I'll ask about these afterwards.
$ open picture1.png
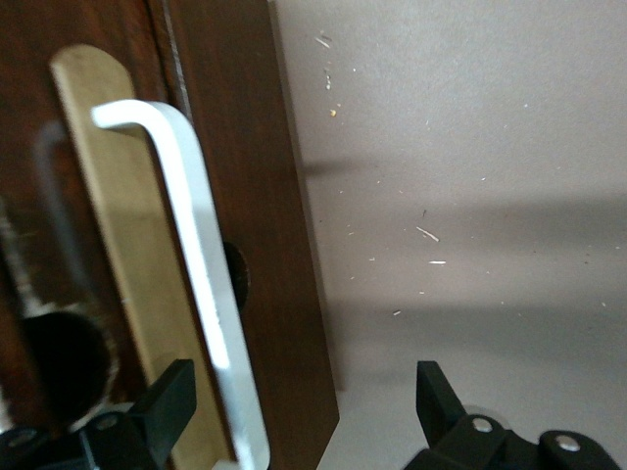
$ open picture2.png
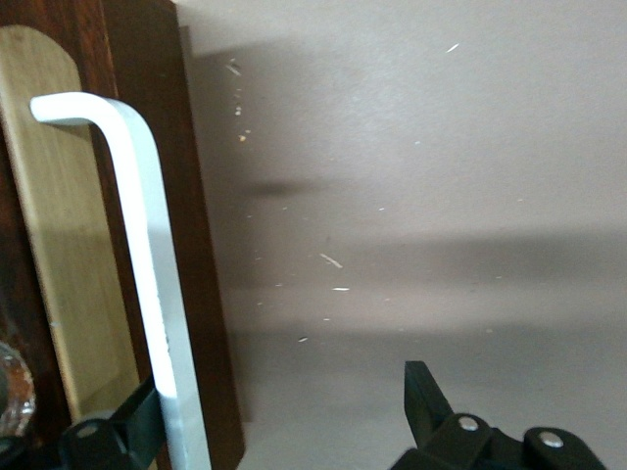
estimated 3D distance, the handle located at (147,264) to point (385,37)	18.9 centimetres
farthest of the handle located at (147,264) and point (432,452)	The handle located at (147,264)
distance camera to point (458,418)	10.9 centimetres
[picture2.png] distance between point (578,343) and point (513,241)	7.5 centimetres
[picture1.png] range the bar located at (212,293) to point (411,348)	19.3 centimetres
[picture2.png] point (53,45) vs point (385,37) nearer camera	Point (53,45)
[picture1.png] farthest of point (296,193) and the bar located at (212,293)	Point (296,193)
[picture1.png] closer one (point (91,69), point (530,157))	Point (91,69)
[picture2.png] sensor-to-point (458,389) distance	25.6 centimetres
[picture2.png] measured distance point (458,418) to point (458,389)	16.5 centimetres
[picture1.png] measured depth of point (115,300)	13.3 centimetres
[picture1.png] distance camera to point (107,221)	13.0 centimetres
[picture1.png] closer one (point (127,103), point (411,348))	Point (127,103)
